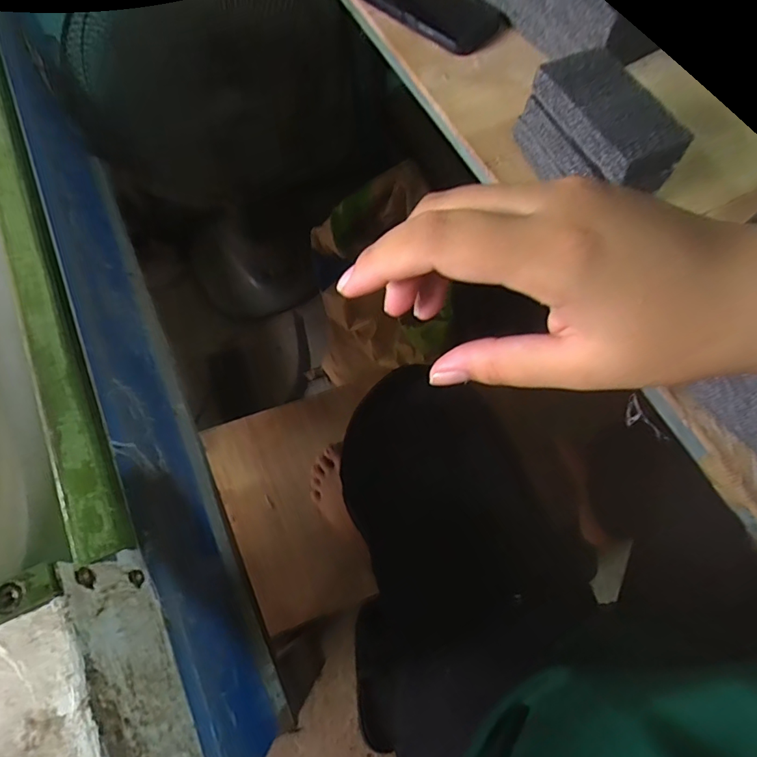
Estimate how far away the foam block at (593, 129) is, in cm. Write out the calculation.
Endpoints: (514, 134), (692, 134)
Real span ~ 15.6 cm
Span in the image = 692 - 514 = 178 px
Focal length ~ 490 px
Depth = focal length * real span / span in the image = 490 * 15.6 / 178 = 42.9 cm
